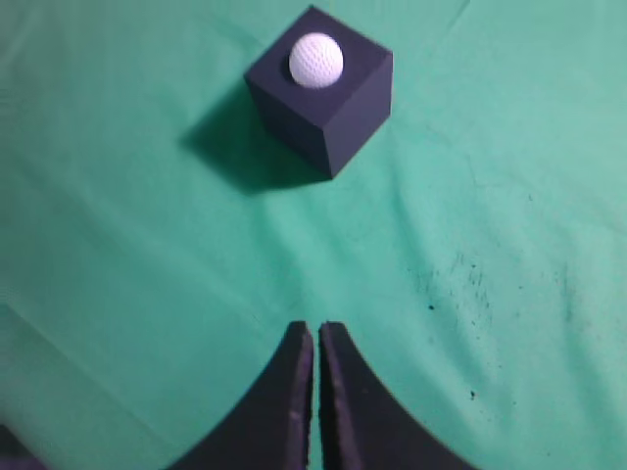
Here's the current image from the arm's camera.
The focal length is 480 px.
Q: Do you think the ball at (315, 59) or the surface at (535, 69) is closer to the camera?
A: The ball at (315, 59).
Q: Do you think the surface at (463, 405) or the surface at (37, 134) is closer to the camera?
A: The surface at (463, 405).
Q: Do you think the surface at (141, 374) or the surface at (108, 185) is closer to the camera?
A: The surface at (141, 374).
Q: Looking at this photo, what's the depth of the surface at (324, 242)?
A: ~39.9cm.
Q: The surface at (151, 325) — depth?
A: ~38.9cm.
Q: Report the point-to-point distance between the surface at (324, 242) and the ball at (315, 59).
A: ~14.4cm.
